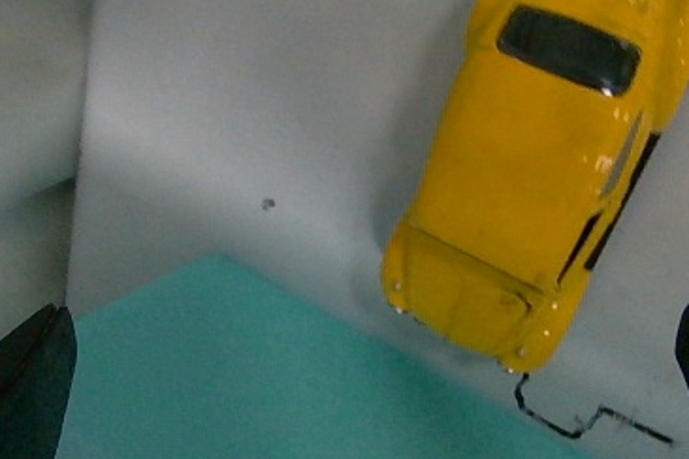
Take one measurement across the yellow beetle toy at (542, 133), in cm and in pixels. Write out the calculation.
True size ≈ 4.0 cm
Endpoints: (453, 89), (635, 179)
Size in the image = √((635 − 453)² + (179 − 89)²) = 203 px
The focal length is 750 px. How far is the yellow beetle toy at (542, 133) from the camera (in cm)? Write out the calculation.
Depth = focal length × true size ÷ size in the image = 750 × 4.0 ÷ 203 = 14.8 cm
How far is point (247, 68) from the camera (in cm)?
21.7
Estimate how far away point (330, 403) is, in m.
0.192
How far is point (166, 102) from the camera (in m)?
0.234
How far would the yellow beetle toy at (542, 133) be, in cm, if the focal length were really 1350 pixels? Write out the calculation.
Depth = focal length × true size ÷ size in the image = 1350 × 4.0 ÷ 203 = 26.6 cm
